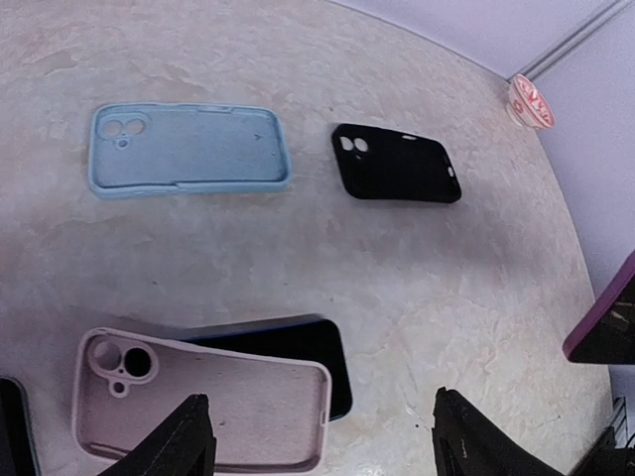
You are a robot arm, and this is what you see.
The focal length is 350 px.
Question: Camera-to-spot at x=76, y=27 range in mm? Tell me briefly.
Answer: It's about 233 mm away.

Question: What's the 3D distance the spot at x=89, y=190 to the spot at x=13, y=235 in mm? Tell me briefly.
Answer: Looks like 63 mm.

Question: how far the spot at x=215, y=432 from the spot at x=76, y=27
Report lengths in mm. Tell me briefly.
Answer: Straight line: 360 mm.

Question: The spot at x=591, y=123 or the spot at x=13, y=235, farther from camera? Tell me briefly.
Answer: That would be the spot at x=591, y=123.

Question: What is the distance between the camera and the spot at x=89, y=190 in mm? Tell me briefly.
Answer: It's about 201 mm away.

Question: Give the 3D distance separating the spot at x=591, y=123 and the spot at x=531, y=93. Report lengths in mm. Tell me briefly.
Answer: My estimate is 162 mm.

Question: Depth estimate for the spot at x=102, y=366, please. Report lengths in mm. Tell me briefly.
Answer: Approximately 162 mm.

